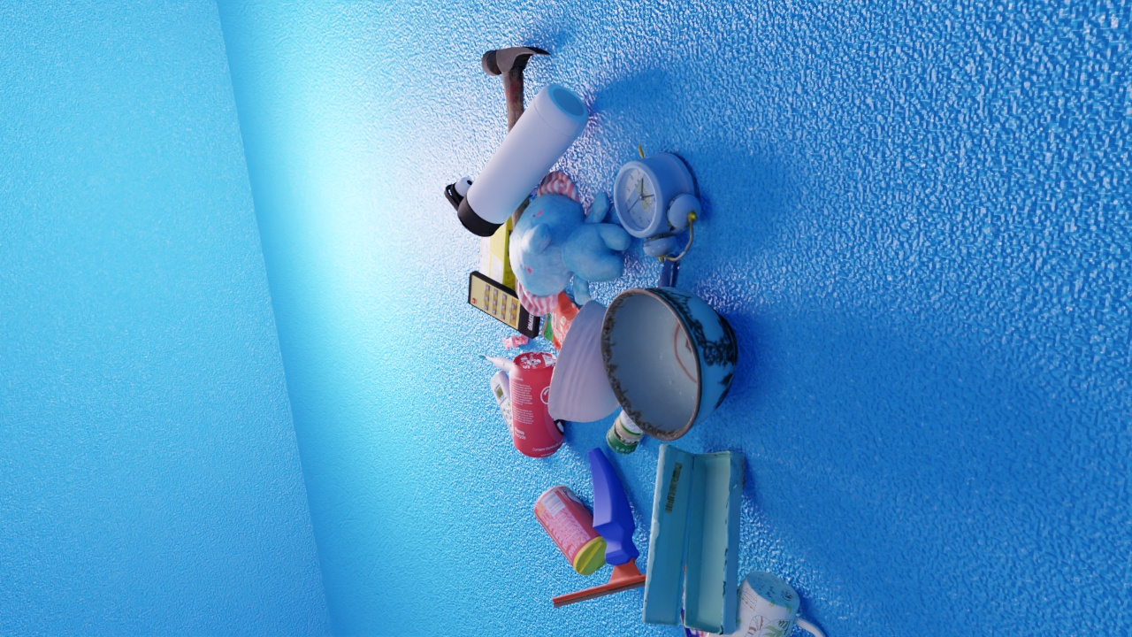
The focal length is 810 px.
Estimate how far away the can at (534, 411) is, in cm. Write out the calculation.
Edge pixels: (529, 351), (540, 457)
Real span across the view ≈ 15.4 cm
Span in pixels = √((540 - 529)² + (457 - 351)²) = 107 px
Distance from the camera = focal length · real span / span in pixels = 810 · 15.4 / 107 = 116.6 cm
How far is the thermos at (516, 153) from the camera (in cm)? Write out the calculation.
Edge pixels: (575, 94), (467, 230)
Real span across the view ≈ 21.8 cm
Span in pixels = √((575 - 467)² + (230 - 94)²) = 174 px
Distance from the camera = focal length · real span / span in pixels = 810 · 21.8 / 174 = 101.5 cm
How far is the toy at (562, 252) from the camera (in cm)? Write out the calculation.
Edge pixels: (550, 172), (549, 312)
Real span across the view ≈ 17.0 cm
Span in pixels = √((550 - 549)² + (312 - 172)²) = 140 px
Distance from the camera = focal length · real span / span in pixels = 810 · 17.0 / 140 = 98.4 cm
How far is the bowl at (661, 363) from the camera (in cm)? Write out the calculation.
Edge pixels: (669, 287), (669, 440)
Real span across the view ≈ 15.9 cm
Span in pixels = 440 - 287 = 153 px
Distance from the camera = focal length · real span / span in pixels = 810 · 15.9 / 153 = 84.2 cm
